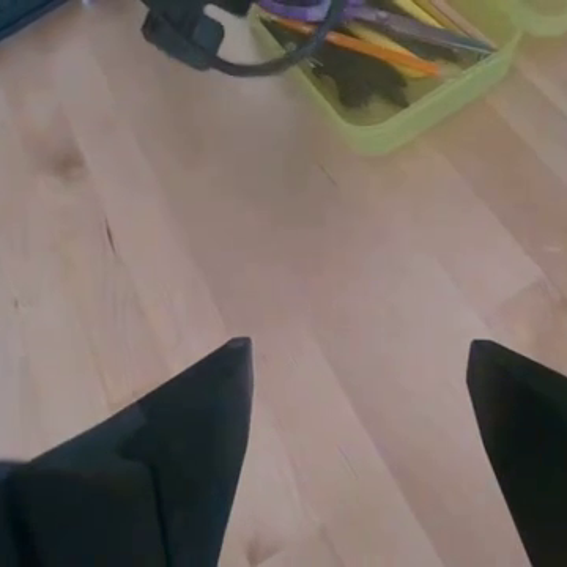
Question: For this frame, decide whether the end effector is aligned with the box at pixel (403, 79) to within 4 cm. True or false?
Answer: false

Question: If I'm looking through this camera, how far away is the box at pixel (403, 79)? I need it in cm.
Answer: 38 cm

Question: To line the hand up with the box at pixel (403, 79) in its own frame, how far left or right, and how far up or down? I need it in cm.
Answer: 6 cm right / 6 cm up

